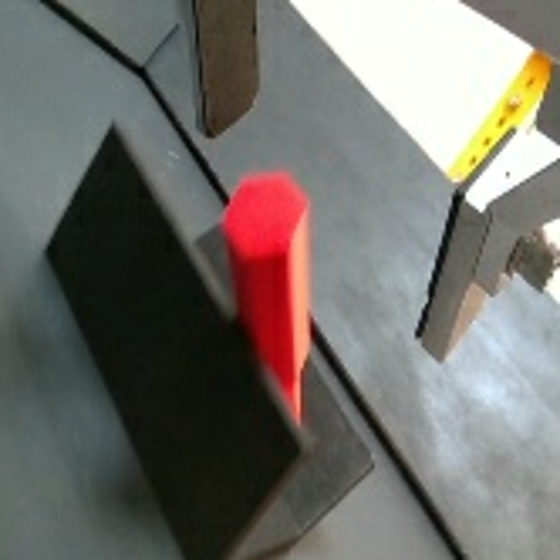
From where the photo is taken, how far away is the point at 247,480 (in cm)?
15.2

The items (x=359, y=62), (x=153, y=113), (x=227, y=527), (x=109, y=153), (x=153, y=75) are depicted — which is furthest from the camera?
(x=359, y=62)

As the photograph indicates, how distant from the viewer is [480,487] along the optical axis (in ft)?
1.164

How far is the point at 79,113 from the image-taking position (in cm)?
34.0

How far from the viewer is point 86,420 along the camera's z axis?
167 millimetres

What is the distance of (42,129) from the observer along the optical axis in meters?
0.282

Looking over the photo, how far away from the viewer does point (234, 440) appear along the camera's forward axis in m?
0.155

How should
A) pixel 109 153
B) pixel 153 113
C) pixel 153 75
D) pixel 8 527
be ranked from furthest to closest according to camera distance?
1. pixel 153 75
2. pixel 153 113
3. pixel 109 153
4. pixel 8 527

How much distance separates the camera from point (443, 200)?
0.491 metres

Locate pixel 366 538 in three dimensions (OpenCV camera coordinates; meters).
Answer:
(0.043, 0.097, 0.260)

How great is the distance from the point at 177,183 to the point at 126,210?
214 millimetres

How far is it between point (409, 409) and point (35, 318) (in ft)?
0.896

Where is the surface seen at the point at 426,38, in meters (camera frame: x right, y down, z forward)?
(0.169, -0.208, 0.612)

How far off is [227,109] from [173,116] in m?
0.369

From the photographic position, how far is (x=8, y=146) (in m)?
0.244

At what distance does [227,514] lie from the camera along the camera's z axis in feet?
0.504

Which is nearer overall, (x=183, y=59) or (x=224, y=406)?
(x=224, y=406)

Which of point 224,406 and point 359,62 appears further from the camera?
point 359,62

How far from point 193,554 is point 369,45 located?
1.848ft

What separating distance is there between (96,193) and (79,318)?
3.5 centimetres

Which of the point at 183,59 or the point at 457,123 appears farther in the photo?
the point at 457,123

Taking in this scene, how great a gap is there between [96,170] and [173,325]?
0.061 m

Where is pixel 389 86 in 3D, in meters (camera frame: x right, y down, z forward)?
(0.128, -0.170, 0.623)
